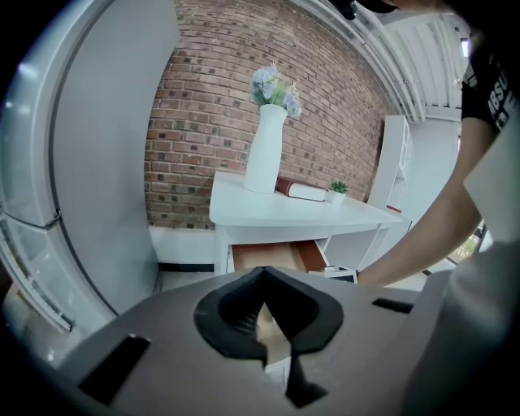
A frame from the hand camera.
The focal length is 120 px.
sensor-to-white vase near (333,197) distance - 41.2 cm
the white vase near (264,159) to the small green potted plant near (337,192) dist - 29.3 cm
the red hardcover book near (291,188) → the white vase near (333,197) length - 19.0 cm
